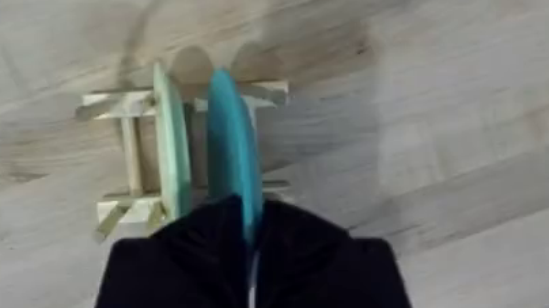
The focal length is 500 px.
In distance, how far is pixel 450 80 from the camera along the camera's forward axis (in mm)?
342

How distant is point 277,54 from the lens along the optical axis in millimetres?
324

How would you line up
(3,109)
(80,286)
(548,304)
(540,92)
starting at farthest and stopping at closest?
(548,304), (540,92), (80,286), (3,109)

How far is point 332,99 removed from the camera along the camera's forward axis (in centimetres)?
33.3

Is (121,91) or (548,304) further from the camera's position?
(548,304)

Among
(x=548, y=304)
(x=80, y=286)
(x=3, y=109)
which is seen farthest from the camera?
(x=548, y=304)

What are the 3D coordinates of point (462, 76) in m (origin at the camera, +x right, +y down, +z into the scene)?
(0.125, -0.052, 0.343)

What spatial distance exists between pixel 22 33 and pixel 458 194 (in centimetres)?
30.7

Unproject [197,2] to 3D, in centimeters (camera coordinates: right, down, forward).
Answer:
(-4.8, -9.5, 31.3)

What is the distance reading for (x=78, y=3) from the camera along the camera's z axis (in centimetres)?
30.4

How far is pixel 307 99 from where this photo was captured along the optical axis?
1.087ft

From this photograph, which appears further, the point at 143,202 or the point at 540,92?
the point at 540,92

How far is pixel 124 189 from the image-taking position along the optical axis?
32.3cm

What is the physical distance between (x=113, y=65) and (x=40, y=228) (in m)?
0.119

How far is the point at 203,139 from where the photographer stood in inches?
12.38

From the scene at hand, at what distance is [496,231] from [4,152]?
34.0cm

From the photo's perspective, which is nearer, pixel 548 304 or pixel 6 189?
pixel 6 189

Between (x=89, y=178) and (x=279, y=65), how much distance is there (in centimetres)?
14.4

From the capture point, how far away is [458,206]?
0.357 m

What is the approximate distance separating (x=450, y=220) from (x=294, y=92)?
0.144 meters

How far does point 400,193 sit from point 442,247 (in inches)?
2.06

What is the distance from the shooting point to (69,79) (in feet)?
1.014

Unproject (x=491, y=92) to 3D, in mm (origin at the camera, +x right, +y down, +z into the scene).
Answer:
(146, -41, 347)
